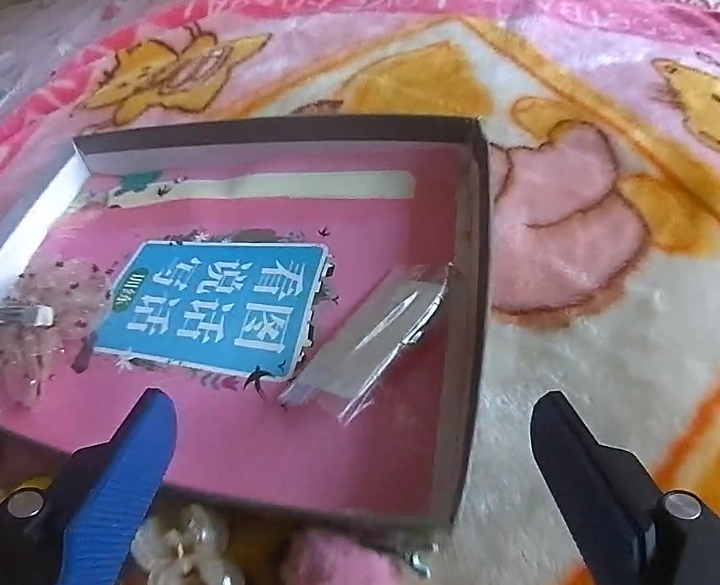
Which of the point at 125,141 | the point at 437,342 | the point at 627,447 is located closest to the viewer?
the point at 627,447

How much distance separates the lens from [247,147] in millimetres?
328

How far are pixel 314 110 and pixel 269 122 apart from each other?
78 mm

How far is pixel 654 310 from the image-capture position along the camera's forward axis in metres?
0.22

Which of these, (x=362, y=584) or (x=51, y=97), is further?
(x=51, y=97)

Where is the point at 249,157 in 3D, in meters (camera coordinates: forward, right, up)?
(0.332, -0.073, 0.090)

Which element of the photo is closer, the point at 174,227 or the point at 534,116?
the point at 174,227

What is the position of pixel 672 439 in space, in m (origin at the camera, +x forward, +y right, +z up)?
(0.179, 0.128, -0.062)

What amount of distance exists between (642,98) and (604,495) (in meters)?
0.37

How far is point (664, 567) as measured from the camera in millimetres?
63

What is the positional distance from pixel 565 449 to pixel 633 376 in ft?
0.43

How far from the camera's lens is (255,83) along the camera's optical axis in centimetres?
42.2

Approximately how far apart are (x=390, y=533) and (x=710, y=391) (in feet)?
0.50

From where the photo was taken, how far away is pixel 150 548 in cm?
16.1

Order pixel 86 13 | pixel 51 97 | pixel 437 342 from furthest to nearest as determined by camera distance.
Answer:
pixel 86 13 → pixel 51 97 → pixel 437 342

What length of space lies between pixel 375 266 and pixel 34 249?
24.5 centimetres

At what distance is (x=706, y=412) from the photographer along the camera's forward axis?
183 mm

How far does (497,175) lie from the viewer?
1.007 feet

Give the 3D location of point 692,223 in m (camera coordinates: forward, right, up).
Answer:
(0.254, 0.193, 0.037)

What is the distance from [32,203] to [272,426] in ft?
0.81

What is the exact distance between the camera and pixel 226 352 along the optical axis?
0.24 meters

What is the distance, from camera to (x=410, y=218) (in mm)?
287

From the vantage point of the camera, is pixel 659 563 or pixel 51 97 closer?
pixel 659 563
